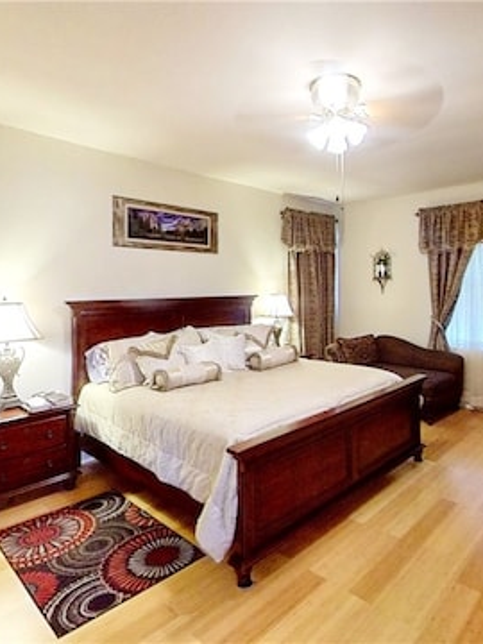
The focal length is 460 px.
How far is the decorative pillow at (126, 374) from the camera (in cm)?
317.7
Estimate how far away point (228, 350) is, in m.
3.771
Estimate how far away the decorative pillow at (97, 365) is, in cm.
337.8
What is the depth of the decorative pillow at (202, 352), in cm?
353.7
